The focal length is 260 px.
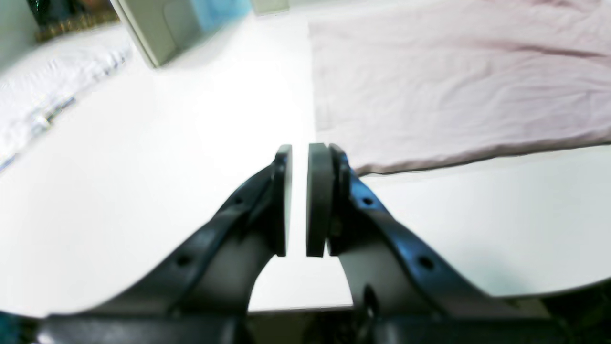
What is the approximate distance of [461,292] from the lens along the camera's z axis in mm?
56

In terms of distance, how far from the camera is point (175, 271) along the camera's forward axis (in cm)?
5.9

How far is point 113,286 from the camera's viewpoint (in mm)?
219

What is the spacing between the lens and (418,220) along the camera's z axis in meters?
0.22

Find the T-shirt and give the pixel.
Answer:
(453, 87)
